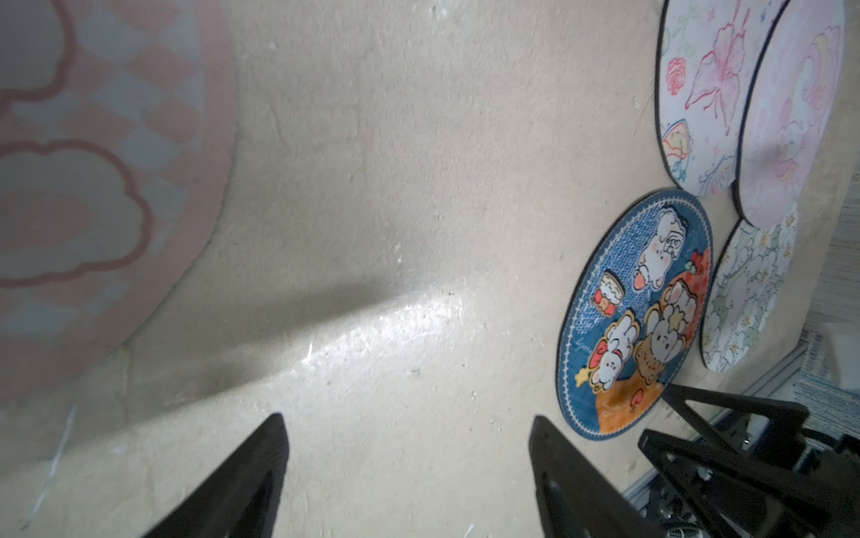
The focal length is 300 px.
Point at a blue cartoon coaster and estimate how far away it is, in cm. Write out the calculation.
Location: (637, 303)
Opposite edges: (588, 438), (680, 190)
Span in the image = √((680 − 588)² + (438 − 190)²) = 265 px
True span ≈ 17.6 cm
Depth = focal length × true span / span in the image = 300 × 17.6 / 265 = 19.9 cm
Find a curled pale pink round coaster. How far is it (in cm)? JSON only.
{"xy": [118, 86], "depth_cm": 7.6}
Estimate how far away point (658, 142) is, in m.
0.182
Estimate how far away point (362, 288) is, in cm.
11.9
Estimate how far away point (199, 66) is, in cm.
8.3
